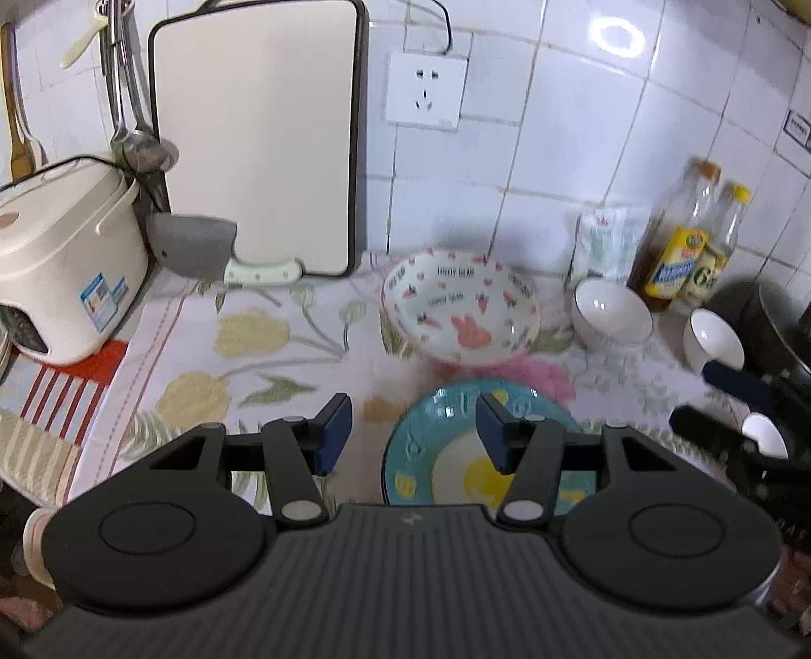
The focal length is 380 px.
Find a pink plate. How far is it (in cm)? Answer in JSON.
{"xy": [461, 306], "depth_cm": 49.5}
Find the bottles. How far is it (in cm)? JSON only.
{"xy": [682, 244], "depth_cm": 44.7}
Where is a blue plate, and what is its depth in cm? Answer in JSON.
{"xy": [446, 430], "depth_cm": 34.8}
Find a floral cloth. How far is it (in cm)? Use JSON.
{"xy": [253, 356], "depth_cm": 41.6}
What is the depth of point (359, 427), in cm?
37.0
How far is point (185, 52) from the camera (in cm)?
31.5
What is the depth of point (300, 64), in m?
0.343
